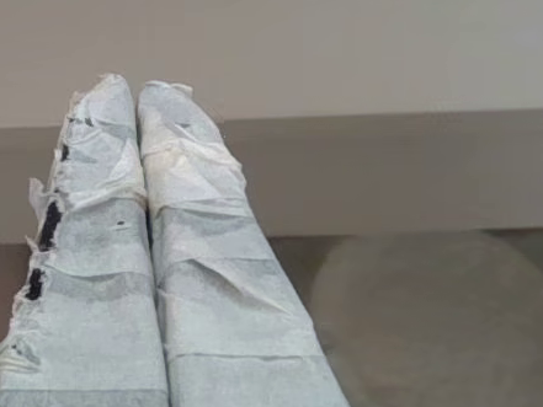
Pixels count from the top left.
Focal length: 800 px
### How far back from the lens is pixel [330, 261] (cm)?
84.8 cm.

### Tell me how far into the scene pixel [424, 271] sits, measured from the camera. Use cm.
84.9 cm.

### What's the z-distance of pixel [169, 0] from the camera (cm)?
42.8 cm.

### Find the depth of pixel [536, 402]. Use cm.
77.3 cm.

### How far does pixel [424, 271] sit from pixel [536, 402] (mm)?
151 mm.

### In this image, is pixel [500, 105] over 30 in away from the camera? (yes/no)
No.

